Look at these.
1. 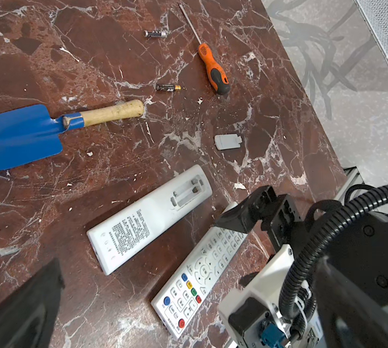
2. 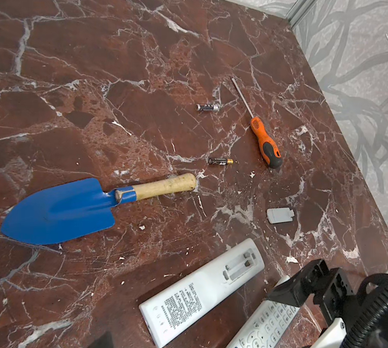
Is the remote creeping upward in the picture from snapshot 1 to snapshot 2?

no

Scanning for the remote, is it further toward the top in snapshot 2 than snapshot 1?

no

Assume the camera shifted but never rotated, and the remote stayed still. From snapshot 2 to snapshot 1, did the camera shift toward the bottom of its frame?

yes

